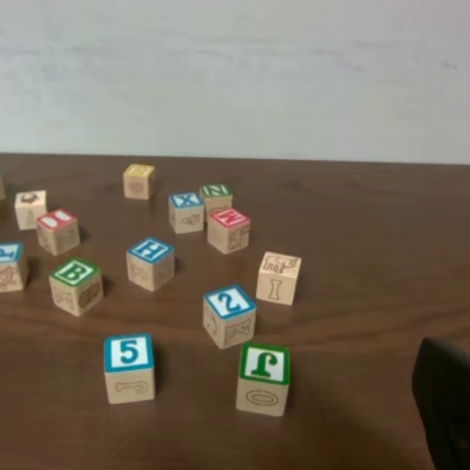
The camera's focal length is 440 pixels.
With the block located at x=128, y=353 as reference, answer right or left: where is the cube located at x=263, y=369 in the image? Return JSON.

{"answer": "right"}

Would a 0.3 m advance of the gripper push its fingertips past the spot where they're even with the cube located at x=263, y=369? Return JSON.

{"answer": true}

